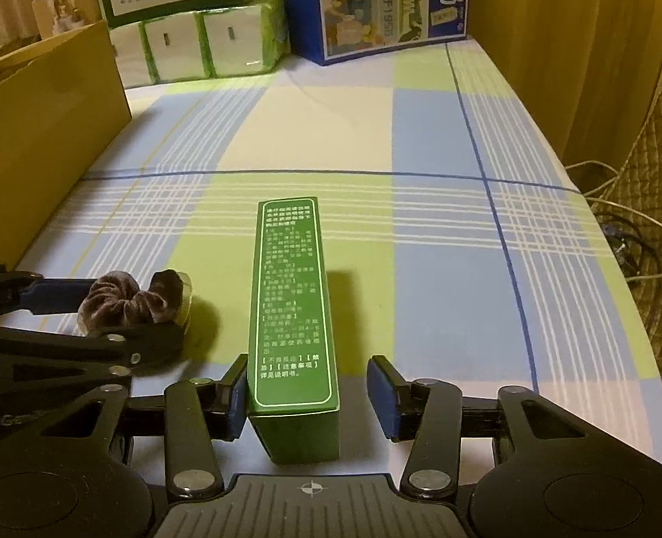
The depth of the spot at pixel x=6, y=166 is 9.1 inches.
From the camera's viewpoint, the farther of the spot at pixel x=541, y=242 and the spot at pixel x=321, y=162 is the spot at pixel x=321, y=162.
In this photo, of the spot at pixel x=286, y=178 and the spot at pixel x=254, y=286, the one closer to the camera is the spot at pixel x=254, y=286.
The depth at the spot at pixel x=617, y=174 is 29.0 inches.
The camera is separated from the spot at pixel x=346, y=184 by 12.0 inches.
